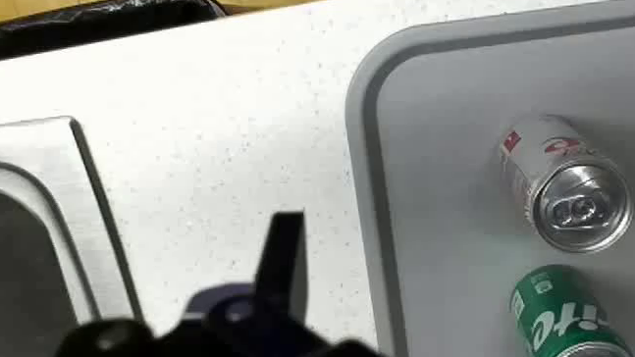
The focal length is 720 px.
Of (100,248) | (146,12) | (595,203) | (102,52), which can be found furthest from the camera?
(146,12)

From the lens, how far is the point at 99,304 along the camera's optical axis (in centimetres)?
53.1

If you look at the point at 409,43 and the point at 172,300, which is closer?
the point at 409,43

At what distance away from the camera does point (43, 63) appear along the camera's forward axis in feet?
1.586

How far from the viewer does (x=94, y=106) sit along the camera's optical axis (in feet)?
1.603

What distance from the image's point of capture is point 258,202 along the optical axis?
0.499 meters

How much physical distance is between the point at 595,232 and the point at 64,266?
0.362 metres

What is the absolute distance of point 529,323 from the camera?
44.6cm

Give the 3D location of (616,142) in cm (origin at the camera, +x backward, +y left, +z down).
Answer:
(-46.4, -19.9, -2.4)

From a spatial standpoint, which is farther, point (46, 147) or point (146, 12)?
point (146, 12)

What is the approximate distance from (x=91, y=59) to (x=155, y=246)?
136 mm

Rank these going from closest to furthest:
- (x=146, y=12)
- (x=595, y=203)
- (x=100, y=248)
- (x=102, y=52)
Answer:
(x=595, y=203) < (x=102, y=52) < (x=100, y=248) < (x=146, y=12)

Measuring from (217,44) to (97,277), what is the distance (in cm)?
19.0

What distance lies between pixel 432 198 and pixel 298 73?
0.124 meters

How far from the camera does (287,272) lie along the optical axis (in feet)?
0.432

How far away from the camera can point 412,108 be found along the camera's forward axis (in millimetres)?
469

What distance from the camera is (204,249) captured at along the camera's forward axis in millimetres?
513

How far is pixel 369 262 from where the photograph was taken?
1.602ft

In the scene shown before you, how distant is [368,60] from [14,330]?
45.5 cm

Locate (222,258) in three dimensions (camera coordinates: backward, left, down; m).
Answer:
(-0.514, 0.067, 0.056)

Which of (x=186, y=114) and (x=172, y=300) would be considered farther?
(x=172, y=300)

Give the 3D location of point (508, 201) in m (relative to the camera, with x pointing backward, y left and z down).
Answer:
(-0.482, -0.131, 0.016)

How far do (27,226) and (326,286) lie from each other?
27.5 centimetres
